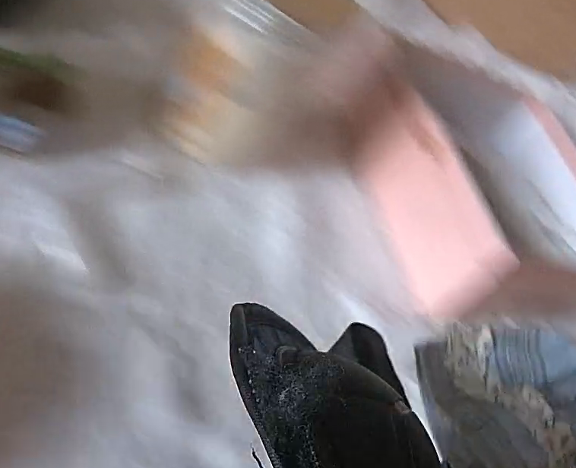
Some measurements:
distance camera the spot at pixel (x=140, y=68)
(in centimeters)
32.7 cm
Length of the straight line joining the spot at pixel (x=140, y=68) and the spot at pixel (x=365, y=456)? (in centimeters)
29.5 cm
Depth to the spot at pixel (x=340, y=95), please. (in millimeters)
394 mm
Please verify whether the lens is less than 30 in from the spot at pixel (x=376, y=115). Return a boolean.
true
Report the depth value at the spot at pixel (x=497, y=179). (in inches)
17.3 in
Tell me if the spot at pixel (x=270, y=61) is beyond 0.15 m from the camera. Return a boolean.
true
